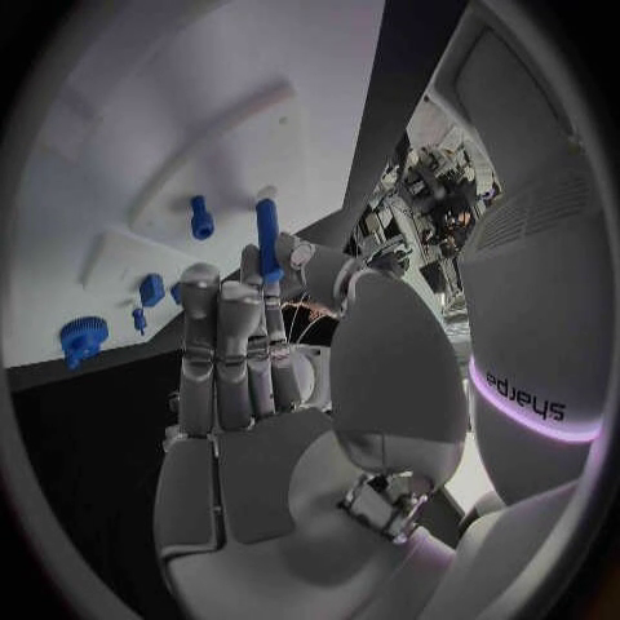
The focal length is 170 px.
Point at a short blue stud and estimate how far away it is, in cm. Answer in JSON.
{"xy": [202, 215], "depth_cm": 8.3}
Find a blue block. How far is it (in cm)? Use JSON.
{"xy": [151, 289], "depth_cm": 11.0}
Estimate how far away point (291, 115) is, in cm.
7.1
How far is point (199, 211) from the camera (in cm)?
8.3
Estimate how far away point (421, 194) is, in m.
1.709
